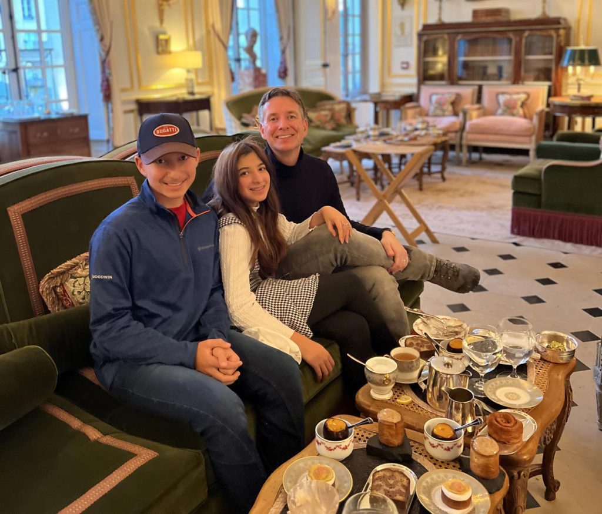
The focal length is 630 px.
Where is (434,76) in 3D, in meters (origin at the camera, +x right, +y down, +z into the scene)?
(1.96, -2.66, 9.23)

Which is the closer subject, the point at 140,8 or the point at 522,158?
the point at 140,8

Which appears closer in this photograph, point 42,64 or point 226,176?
point 226,176

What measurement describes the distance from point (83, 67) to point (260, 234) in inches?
224

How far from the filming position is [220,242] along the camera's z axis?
7.18ft

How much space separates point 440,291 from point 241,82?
5871 millimetres

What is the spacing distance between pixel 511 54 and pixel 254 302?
7.71 metres

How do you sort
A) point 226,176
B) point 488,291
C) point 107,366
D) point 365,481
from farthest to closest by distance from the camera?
point 488,291, point 226,176, point 107,366, point 365,481

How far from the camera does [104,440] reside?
5.48 feet

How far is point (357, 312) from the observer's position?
2418 millimetres

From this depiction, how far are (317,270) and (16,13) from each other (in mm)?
5377

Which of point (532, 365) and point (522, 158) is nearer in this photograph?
point (532, 365)

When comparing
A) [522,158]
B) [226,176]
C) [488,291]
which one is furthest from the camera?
[522,158]

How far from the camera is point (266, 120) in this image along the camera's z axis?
2.65 m

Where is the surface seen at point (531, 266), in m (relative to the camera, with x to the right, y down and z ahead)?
(1.63, 0.07, 4.43)

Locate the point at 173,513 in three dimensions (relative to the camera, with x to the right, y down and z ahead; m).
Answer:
(-0.32, 0.64, 1.57)

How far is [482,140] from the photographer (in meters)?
8.15

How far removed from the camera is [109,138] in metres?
7.17

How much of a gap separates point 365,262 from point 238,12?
285 inches

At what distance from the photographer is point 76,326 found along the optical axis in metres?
2.03

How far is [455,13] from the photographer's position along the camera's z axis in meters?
9.23

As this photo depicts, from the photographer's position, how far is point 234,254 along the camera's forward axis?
2.17 m

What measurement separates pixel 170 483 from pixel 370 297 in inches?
45.9
